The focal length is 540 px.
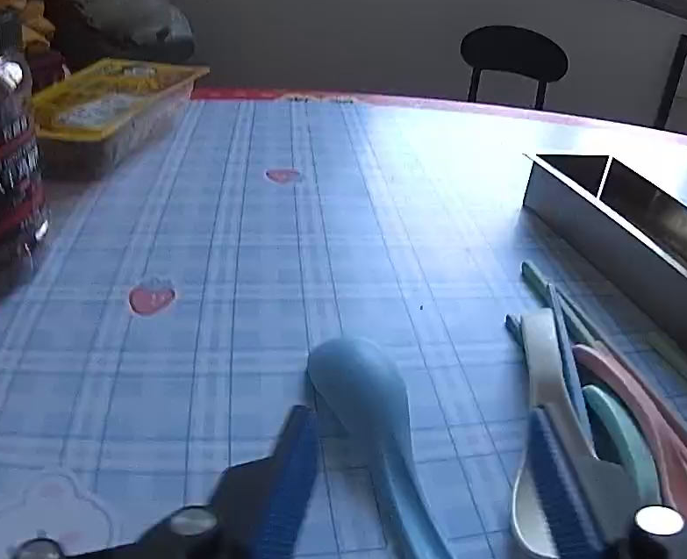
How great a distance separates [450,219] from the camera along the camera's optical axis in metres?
0.355

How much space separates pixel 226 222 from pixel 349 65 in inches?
40.15

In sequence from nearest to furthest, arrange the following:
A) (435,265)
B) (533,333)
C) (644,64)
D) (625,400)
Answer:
1. (625,400)
2. (533,333)
3. (435,265)
4. (644,64)

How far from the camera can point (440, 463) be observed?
19.4 cm

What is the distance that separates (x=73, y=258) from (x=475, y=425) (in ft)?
0.761

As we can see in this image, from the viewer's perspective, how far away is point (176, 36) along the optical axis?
0.931m

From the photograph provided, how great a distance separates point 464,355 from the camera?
0.806ft

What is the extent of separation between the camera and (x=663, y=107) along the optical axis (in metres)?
1.381

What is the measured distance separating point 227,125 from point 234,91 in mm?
117

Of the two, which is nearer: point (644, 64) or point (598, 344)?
point (598, 344)

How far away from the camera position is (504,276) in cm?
30.3

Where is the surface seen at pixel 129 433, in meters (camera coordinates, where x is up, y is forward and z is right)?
(-0.059, 0.193, -0.085)

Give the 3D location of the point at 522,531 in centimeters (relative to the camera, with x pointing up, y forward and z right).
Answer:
(-8.3, 15.7, 5.7)

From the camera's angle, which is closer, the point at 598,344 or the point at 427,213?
the point at 598,344

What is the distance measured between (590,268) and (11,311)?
339mm

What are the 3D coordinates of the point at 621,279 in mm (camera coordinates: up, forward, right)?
(0, 300, 169)

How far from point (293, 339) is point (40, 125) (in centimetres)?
25.6

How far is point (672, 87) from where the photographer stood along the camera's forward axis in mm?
1339

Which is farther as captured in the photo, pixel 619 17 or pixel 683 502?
pixel 619 17

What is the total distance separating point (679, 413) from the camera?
217 mm

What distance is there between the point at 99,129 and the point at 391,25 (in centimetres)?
102.6

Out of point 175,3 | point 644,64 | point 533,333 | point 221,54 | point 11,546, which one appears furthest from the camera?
point 644,64

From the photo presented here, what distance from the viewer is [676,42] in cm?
126.7
